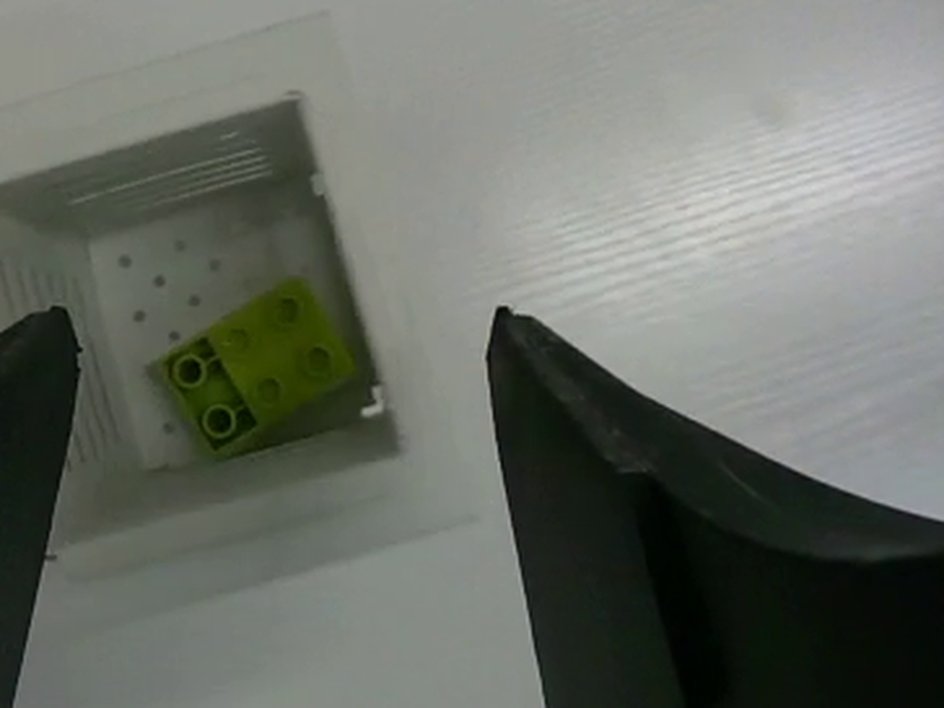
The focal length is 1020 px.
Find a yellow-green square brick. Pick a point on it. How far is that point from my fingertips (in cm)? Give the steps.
Where the fingertips would meet: pixel (277, 340), depth ~ 14.9 cm
Yellow-green square brick: pixel (276, 354), depth ~ 28.4 cm
Forward = object depth - fingertip depth = 28.4 - 14.9 = 13.5 cm
Right of the fingertips ~ -0.6 cm
Down from the fingertips ~ 2.1 cm
Total distance = sqrt(forward**2 + right**2 + down**2) = sqrt(13.5**2 + (-0.6)**2 + 2.1**2) = 13.7 cm
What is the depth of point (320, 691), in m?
0.32
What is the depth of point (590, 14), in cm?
34.0
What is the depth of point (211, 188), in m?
0.28
